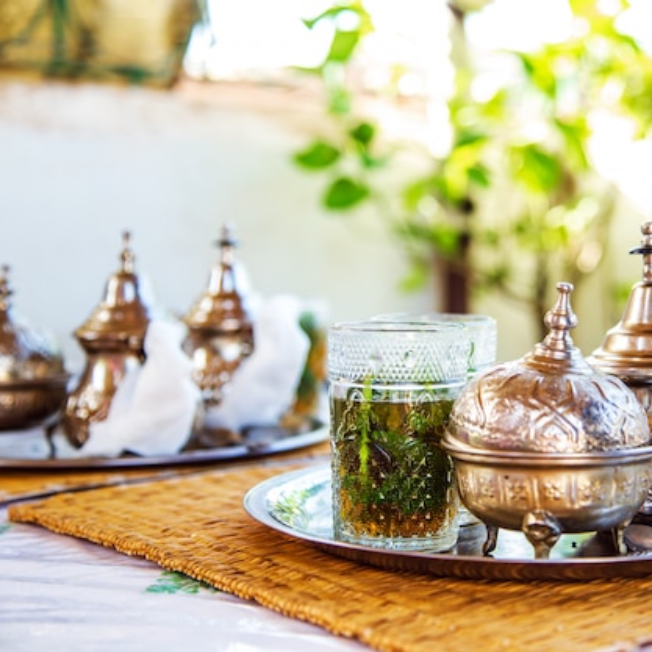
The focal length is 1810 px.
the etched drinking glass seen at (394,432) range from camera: 90.8 cm
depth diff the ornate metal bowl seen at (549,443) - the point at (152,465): -33.9 cm
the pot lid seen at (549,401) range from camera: 86.1 cm
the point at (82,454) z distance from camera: 120.7 cm
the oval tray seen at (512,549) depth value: 92.5 cm
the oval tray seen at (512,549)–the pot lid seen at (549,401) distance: 10.3 cm
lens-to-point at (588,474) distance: 85.3 cm
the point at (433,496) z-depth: 91.2 cm
